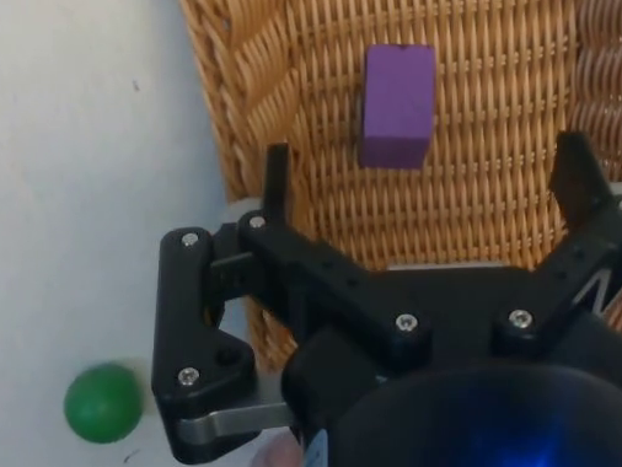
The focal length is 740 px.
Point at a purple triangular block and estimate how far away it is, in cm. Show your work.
Pixel: (397, 105)
Edges: (394, 168), (403, 45)
Apparent size = sqrt((403 - 394)^2 + (168 - 45)^2) = 123 px
Real size ≈ 5.7 cm
Distance from the camera = focal length * real size / apparent size = 740 * 5.7 / 123 = 34.3 cm
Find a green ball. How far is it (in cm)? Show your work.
Pixel: (102, 404)
Edges: (98, 364), (109, 442)
Apparent size = sqrt((109 - 98)^2 + (442 - 364)^2) = 79 px
Real size ≈ 4.5 cm
Distance from the camera = focal length * real size / apparent size = 740 * 4.5 / 79 = 42.2 cm
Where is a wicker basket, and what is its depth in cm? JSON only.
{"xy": [224, 65], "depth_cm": 28.8}
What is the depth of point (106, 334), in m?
0.433
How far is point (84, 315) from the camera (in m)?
0.426
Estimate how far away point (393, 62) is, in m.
0.322
